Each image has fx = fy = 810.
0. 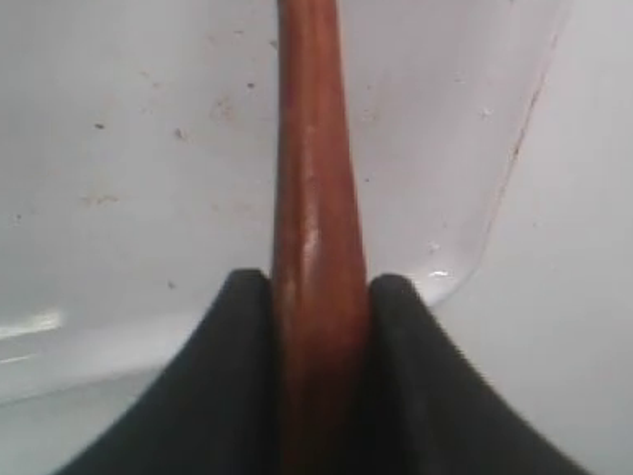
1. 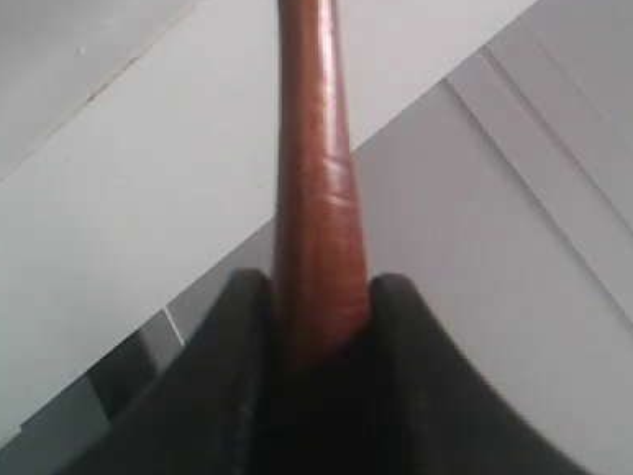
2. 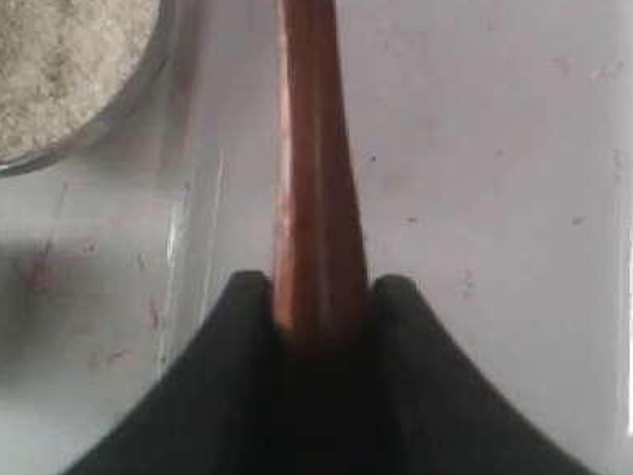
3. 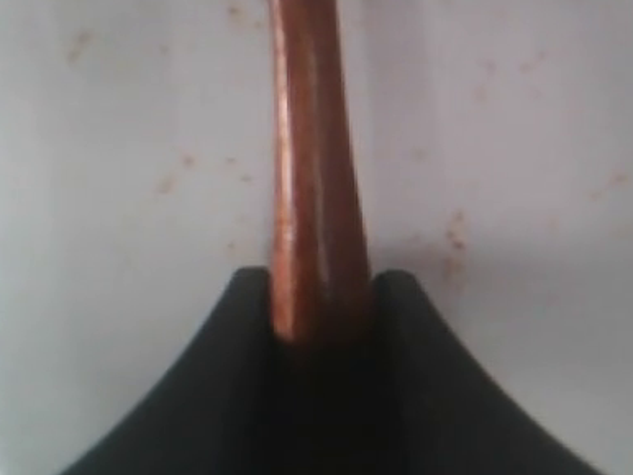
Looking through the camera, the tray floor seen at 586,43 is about 11.7 cm away.
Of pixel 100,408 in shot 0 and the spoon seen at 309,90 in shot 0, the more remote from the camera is pixel 100,408 in shot 0.
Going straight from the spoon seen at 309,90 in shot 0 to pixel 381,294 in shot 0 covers 2.9 cm.
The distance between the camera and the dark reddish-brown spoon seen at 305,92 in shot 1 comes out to 10.4 cm.
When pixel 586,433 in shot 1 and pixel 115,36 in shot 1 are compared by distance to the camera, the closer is pixel 115,36 in shot 1.
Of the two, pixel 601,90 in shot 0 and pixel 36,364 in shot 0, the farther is pixel 601,90 in shot 0.
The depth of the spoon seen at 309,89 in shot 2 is 10.2 cm.
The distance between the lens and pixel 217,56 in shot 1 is 37.4 cm.
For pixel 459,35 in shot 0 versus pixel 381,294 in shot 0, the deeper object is pixel 459,35 in shot 0.
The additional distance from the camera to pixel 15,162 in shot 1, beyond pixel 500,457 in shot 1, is 27.8 cm.
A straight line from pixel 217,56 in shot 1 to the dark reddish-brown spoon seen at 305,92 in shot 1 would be 28.1 cm long.
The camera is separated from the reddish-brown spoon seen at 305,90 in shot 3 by 10.1 cm.
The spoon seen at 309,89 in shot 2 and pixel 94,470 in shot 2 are 5.2 cm apart.
